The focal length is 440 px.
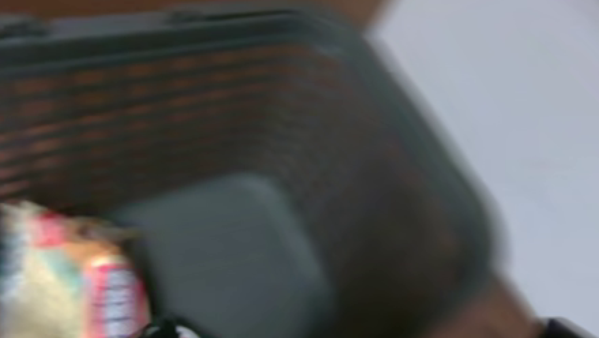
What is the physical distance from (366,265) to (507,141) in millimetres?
299

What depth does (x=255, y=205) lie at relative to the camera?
0.565 m

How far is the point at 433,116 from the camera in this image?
27.72 inches

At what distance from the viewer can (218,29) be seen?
0.378 m

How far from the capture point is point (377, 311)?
42.8cm

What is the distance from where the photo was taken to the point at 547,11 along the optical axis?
0.517 m

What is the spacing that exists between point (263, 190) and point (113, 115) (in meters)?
0.226

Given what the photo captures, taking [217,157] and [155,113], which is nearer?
[155,113]

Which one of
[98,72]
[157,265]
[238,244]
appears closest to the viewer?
[98,72]

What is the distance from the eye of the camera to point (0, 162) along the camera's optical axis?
1.224 ft

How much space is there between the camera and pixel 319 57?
0.442 m

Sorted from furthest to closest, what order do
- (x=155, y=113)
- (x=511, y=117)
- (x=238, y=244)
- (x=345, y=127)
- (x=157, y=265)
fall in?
(x=511, y=117) → (x=238, y=244) → (x=157, y=265) → (x=345, y=127) → (x=155, y=113)

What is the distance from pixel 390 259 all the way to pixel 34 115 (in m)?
0.324

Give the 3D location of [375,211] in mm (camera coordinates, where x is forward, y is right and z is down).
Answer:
(442, 77, 43)

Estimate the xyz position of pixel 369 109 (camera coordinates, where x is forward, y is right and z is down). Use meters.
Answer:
(0.416, 0.067, -0.056)

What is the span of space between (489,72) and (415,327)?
0.448 metres

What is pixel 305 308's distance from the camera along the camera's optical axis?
511mm

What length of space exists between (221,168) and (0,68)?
260 mm

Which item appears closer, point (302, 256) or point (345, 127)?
point (345, 127)

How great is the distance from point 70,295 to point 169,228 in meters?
0.125

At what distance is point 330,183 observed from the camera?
0.492m

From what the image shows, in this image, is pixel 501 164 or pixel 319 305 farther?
pixel 501 164

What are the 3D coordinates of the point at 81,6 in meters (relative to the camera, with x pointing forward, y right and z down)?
(0.462, -0.209, -0.157)
